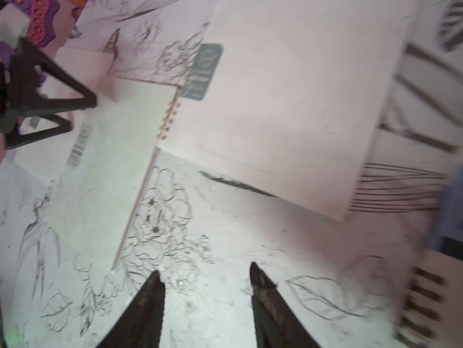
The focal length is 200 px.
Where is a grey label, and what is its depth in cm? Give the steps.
Location: (202, 70)
Edges: (190, 98), (213, 43)
Span in pixels = sqrt((213 - 190)^2 + (98 - 43)^2) = 60 px
Physical span: about 6.6 cm
Depth = focal length * physical span / span in pixels = 200 * 6.6 / 60 = 22.0 cm
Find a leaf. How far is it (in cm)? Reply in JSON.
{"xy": [88, 299], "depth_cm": 22.8}
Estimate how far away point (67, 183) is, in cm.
28.6
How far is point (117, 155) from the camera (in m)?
0.26
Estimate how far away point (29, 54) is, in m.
0.18
